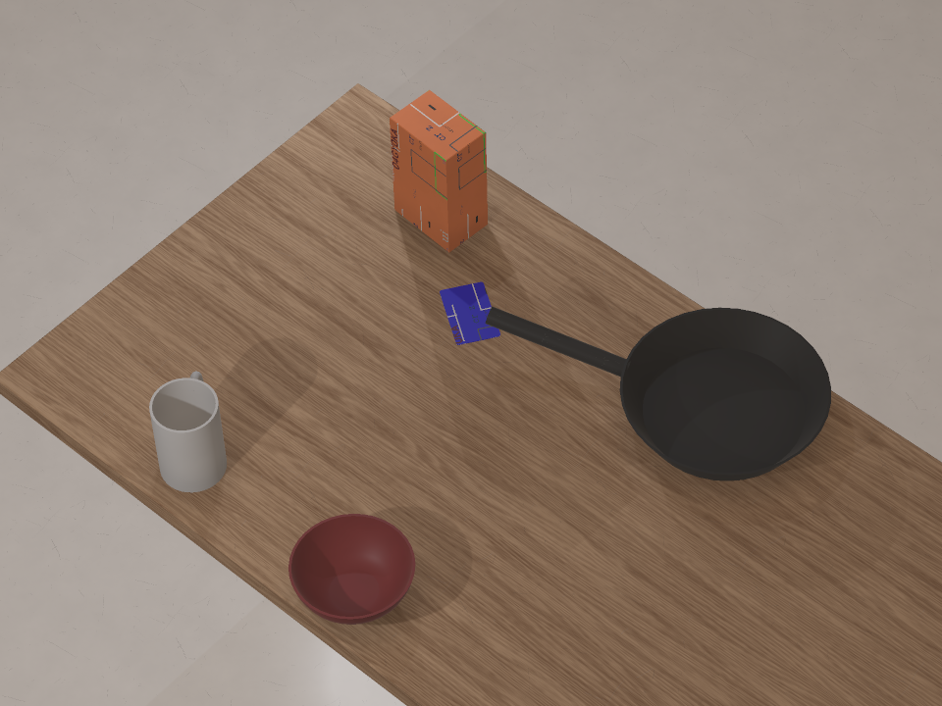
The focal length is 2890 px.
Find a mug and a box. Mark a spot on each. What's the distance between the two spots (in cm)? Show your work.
Mug: at (188, 433), depth ≈ 317.2 cm
Box: at (439, 171), depth ≈ 336.8 cm
Gap in the image plane ≈ 40.6 cm
Depth gap = 336.8 - 317.2 = 19.6 cm
Distance = √(gap in the image plane² + depth gap²) = √(40.6² + 19.6²) = 45.1 cm
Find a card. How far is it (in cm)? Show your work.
Pixel: (468, 313)
Edge pixels: (448, 320), (491, 306)
Apparent span = √((491 - 448)² + (320 - 306)²) = 45 px
Physical span ≈ 5.4 cm
Depth = focal length × physical span / apparent span = 2890 × 5.4 / 45 = 346.8 cm
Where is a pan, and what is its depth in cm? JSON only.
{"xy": [710, 388], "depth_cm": 333.1}
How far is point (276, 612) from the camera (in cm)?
406.6
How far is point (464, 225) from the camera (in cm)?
345.7
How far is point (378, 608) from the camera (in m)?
3.150
